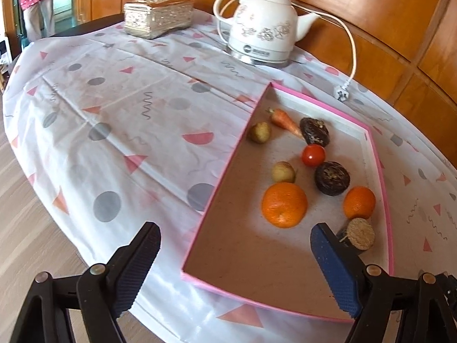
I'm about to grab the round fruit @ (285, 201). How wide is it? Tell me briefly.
I'd put it at 1.5 inches.
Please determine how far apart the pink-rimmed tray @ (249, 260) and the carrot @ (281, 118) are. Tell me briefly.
approx 7.4 inches
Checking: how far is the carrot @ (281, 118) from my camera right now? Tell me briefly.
Somewhere near 11.0 inches.
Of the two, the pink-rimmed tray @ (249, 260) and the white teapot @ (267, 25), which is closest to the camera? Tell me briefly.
The pink-rimmed tray is closest.
